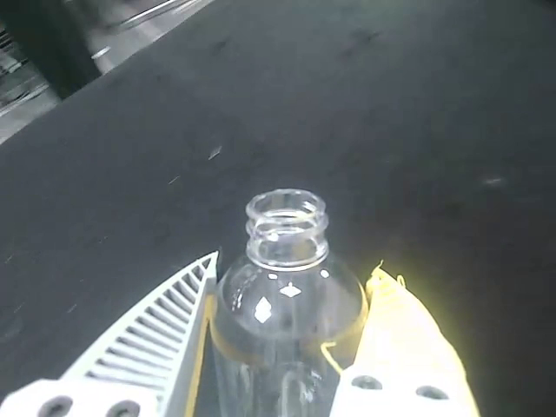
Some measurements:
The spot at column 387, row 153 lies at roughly 0.310 metres from the camera.
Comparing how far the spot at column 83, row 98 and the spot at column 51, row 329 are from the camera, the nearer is the spot at column 51, row 329.
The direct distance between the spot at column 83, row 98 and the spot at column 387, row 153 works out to 0.298 metres.
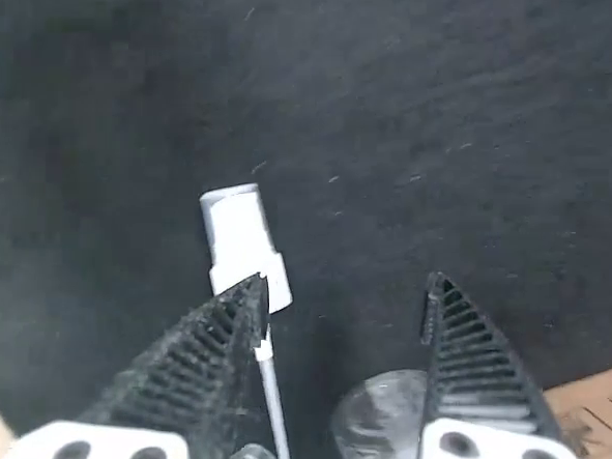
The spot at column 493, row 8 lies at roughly 0.154 metres from the camera.
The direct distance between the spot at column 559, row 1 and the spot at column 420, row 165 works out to 0.070 metres.
